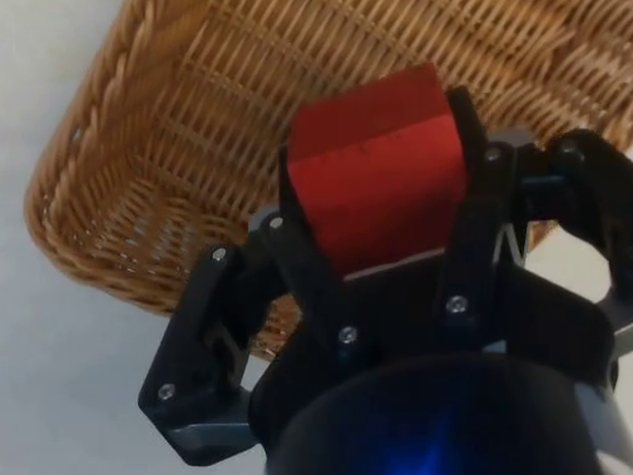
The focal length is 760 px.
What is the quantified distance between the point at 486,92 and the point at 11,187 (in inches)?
8.89

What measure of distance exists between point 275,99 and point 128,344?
17.3cm

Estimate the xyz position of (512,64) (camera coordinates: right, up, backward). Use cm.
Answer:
(8.3, 7.3, -33.0)

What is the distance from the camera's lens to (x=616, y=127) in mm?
294

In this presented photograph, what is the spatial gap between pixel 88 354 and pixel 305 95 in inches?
7.89

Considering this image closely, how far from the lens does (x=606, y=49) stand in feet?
1.003

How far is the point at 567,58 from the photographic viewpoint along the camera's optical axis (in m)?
0.316

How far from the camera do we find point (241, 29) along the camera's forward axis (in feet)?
1.035

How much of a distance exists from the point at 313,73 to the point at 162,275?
0.109 m

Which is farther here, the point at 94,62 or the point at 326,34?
the point at 326,34

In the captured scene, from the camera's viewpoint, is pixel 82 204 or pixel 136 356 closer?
pixel 82 204

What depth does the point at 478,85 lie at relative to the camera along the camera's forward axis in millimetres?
333

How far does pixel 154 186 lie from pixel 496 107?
0.516 feet

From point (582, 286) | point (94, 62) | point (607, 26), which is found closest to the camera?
point (94, 62)

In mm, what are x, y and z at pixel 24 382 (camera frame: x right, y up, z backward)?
(-168, -84, -435)

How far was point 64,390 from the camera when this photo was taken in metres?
0.439

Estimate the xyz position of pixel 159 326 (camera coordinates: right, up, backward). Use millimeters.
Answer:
(-86, -49, -416)

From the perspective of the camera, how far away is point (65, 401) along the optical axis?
1.456ft

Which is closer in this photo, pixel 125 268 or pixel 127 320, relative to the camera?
pixel 125 268

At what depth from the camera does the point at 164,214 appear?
0.350m

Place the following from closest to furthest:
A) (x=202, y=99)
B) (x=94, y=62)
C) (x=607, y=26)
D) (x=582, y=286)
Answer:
(x=94, y=62) → (x=607, y=26) → (x=202, y=99) → (x=582, y=286)

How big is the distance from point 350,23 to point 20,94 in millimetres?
150

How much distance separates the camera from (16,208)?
0.372 metres
